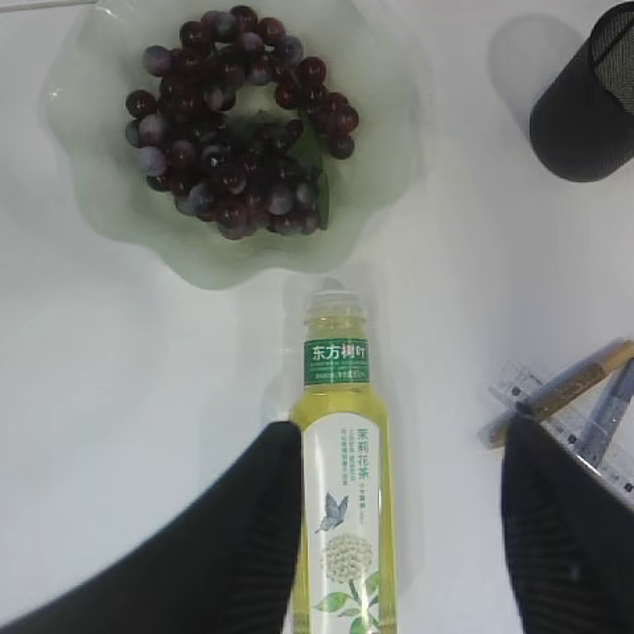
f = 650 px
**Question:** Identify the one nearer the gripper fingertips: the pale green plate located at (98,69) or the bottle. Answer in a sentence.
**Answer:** In the comparison of the pale green plate and the bottle, the gripper's nearest is the bottle.

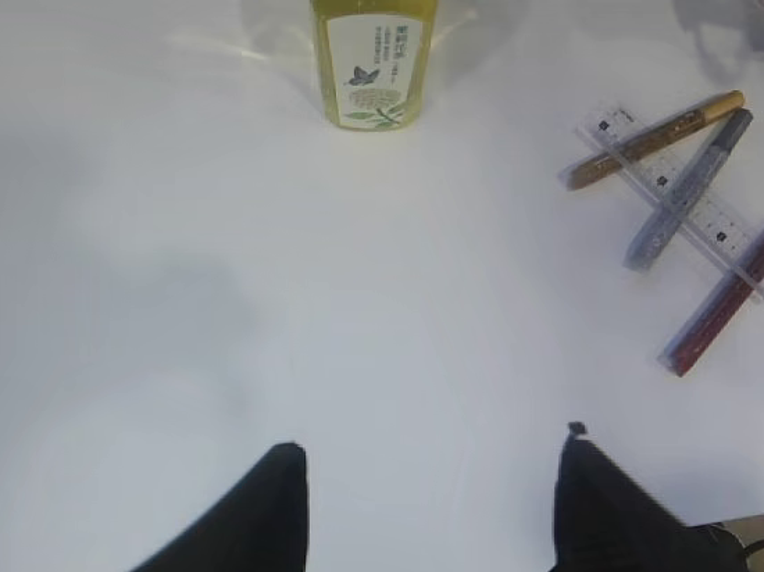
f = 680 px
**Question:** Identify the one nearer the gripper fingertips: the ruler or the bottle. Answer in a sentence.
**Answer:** In the comparison of the ruler and the bottle, the gripper's nearest is the bottle.

